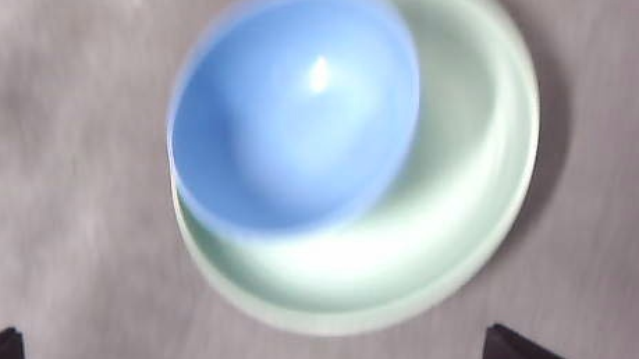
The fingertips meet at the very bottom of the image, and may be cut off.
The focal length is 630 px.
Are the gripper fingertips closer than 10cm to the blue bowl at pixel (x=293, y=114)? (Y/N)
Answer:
N.
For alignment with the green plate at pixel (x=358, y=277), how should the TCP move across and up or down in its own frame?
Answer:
5.4cm right, 8.6cm down.
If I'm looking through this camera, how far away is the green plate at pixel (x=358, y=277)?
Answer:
32.6cm.
